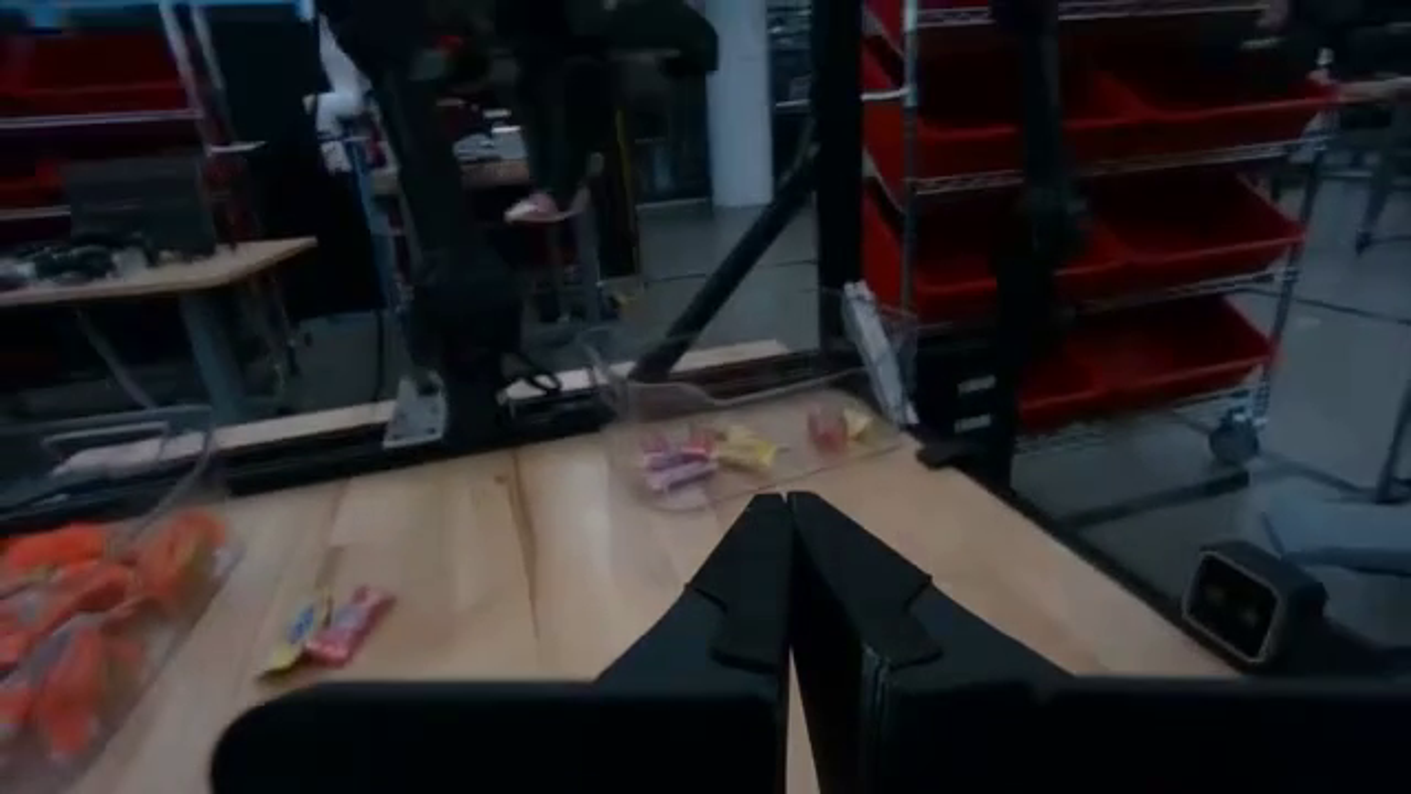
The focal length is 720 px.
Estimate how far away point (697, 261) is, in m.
4.301
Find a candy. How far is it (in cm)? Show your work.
Location: (336, 642)
Edge pixels: (320, 660), (380, 592)
Size in the image = sqrt((380 - 320)^2 + (660 - 592)^2) = 91 px
True size: about 5.2 cm
Depth = focal length * true size / size in the image = 720 * 5.2 / 91 = 41.1 cm
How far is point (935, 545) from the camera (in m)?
0.471
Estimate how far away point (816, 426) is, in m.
0.630
